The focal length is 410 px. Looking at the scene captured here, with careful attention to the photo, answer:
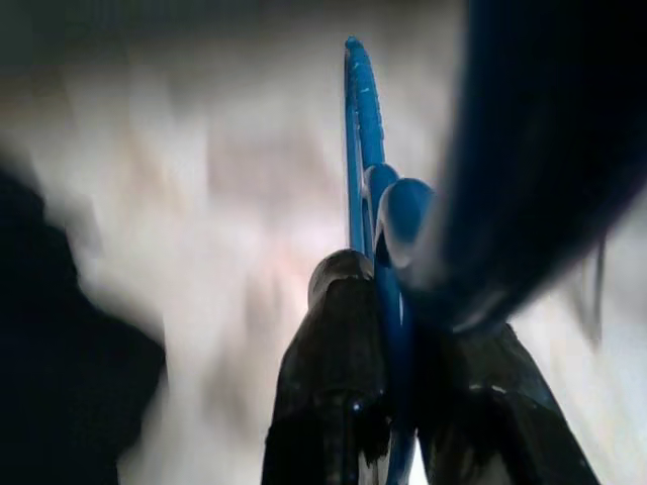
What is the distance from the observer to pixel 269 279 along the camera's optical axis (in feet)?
2.514

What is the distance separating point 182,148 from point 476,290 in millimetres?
886

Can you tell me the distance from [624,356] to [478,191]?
0.871 meters

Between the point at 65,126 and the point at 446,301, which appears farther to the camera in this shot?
the point at 65,126

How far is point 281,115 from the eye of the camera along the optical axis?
2.995 feet

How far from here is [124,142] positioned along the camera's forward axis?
86.5cm

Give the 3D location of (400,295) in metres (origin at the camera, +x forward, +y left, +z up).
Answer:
(0.072, -0.013, -0.010)

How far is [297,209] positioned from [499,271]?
760mm

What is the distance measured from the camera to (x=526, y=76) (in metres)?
0.055

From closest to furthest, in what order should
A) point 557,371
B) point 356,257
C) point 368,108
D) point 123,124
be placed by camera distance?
point 356,257 → point 368,108 → point 557,371 → point 123,124

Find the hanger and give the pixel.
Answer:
(366,152)

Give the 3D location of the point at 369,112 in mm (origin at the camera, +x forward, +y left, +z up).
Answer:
(124, -13, 38)

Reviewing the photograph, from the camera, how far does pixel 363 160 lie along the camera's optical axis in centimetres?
11.9

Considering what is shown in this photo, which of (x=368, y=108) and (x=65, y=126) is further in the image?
(x=65, y=126)

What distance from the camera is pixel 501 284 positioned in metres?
0.068

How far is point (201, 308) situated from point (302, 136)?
417 millimetres

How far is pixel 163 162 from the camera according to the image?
851 mm

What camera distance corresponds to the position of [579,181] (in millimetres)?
56
